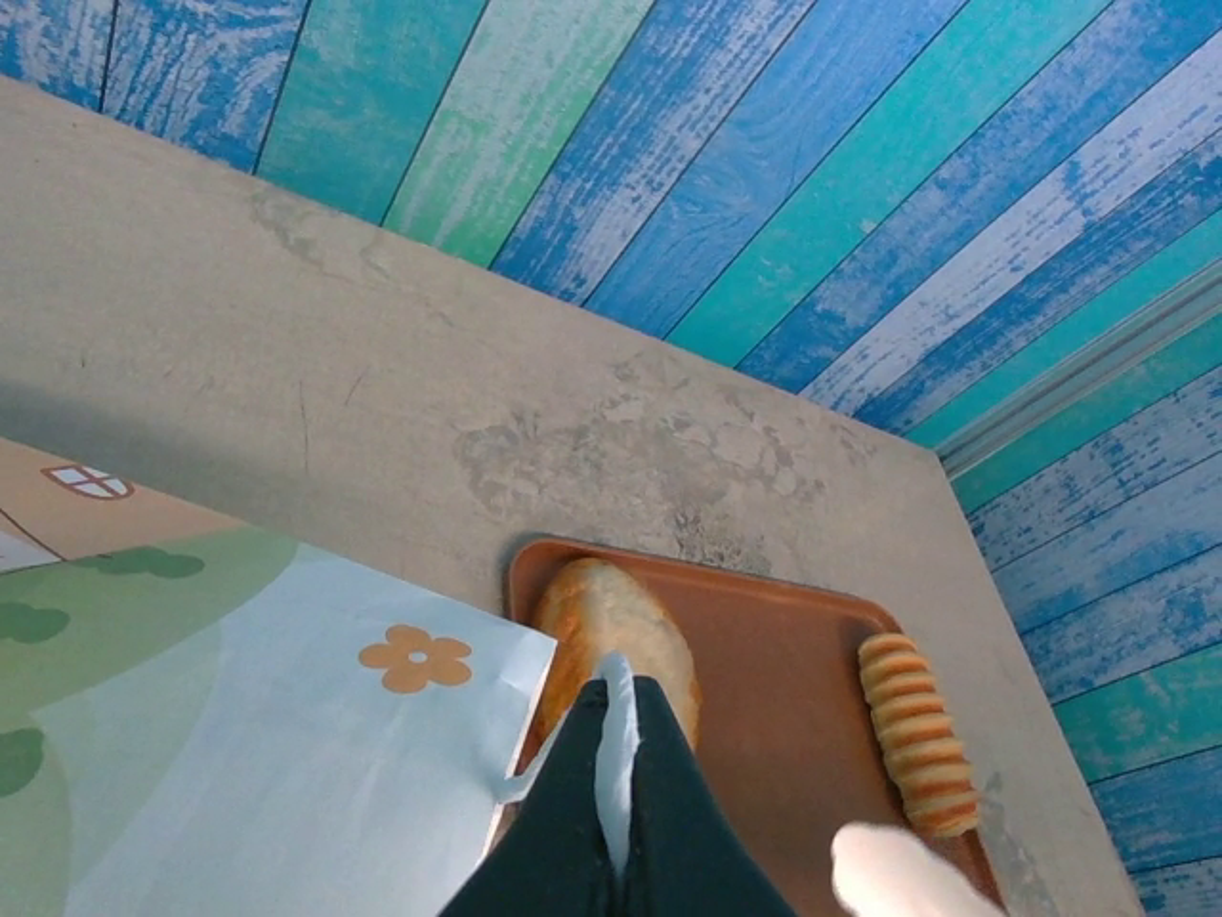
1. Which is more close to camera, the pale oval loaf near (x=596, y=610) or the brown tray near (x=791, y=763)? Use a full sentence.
From the camera's viewpoint, the closer of the pale oval loaf near (x=596, y=610) and the brown tray near (x=791, y=763) is the pale oval loaf.
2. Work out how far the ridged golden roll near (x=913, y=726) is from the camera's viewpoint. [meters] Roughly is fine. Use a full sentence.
The ridged golden roll near (x=913, y=726) lies at roughly 0.53 m from the camera.
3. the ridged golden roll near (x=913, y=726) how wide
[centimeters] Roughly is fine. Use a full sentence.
The real width of the ridged golden roll near (x=913, y=726) is roughly 6 cm.
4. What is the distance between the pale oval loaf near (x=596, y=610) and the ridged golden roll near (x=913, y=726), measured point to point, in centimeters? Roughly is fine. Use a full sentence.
The segment joining the pale oval loaf near (x=596, y=610) and the ridged golden roll near (x=913, y=726) has a length of 28 cm.
